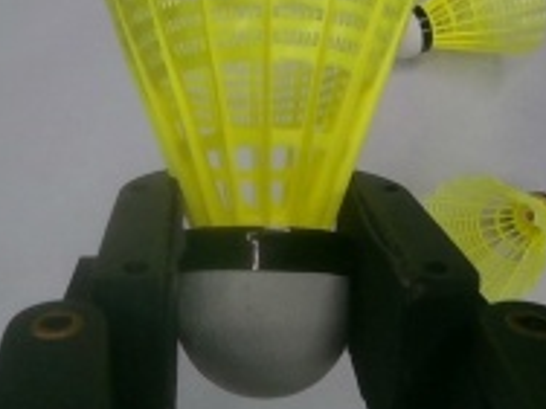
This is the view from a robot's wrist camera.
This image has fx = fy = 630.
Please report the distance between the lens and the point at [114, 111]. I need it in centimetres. 30
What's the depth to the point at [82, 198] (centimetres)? 28
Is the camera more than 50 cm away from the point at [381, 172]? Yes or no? no
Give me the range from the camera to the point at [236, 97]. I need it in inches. 3
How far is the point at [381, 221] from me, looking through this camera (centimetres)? 8
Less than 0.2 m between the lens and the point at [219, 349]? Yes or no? yes
